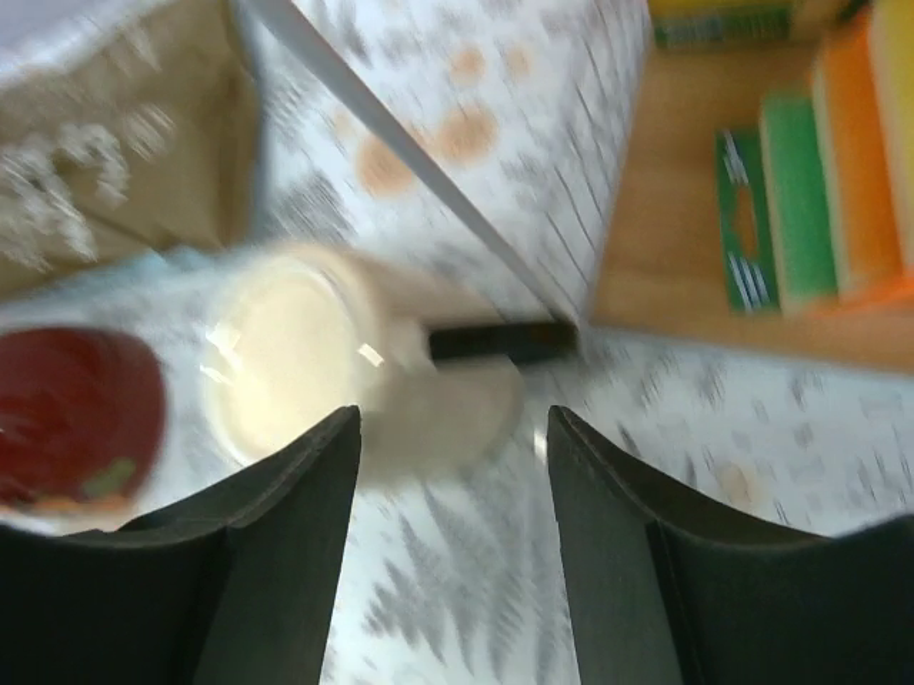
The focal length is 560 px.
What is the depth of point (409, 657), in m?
0.24
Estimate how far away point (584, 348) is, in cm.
23.0
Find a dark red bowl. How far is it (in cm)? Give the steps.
Position in the image: (80, 388)
Endpoints: (82, 328), (82, 504)
Apparent size = 504 - 328 = 176 px
Physical size ~ 9.4 cm
Distance from the camera = focal length * physical size / apparent size = 560 * 9.4 / 176 = 29.9 cm
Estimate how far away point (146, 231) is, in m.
0.29
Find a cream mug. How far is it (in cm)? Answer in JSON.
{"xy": [319, 328], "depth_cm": 17.0}
